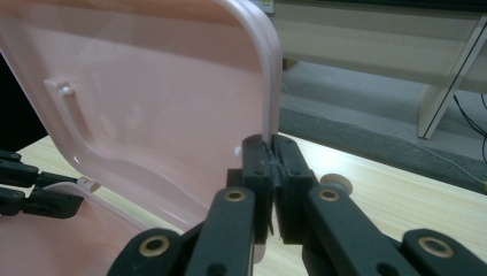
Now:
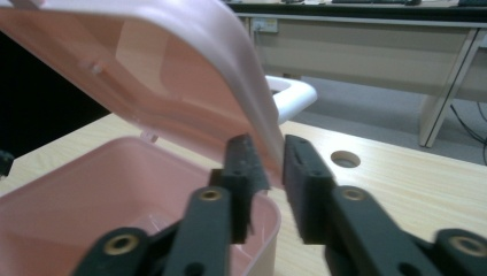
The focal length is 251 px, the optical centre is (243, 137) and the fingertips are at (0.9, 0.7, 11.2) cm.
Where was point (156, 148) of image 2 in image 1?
[95, 200]
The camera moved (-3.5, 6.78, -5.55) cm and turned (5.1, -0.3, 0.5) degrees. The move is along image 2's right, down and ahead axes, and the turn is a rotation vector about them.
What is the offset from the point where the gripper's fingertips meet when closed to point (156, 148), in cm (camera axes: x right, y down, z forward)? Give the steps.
Match in image 1: (95, 200)
Lens distortion: small
With the camera's turn undone = (95, 200) rotated by (-5.1, 0.3, -0.5) degrees = (93, 225)
Parallax in y = 225 - 148 = 77 px
Pixels from centre = 225 - 137 = 88 px
Depth = (focal length · move down - pixels from centre · move ahead) / parallax = (251 · 6.78 - 88 · (-5.55)) / 77 = (1701.78 - (-488.4)) / 77 = 2190.18 / 77 = 28.4 cm
Right of the camera = (x - centre x) · depth / focal length = (156 - 243) · 28.4 / 251 = -9.8 cm
Down from the camera = (y - centre y) · depth / focal length = (148 - 137) · 28.4 / 251 = 1.2 cm
Offset = (right, down, depth) - fingertips = (-9.8, 1.2, 28.4) - (0.9, 0.7, 11.2) = (-10.7, 0.5, 17.2) cm
Is that point where the fingertips would close? no
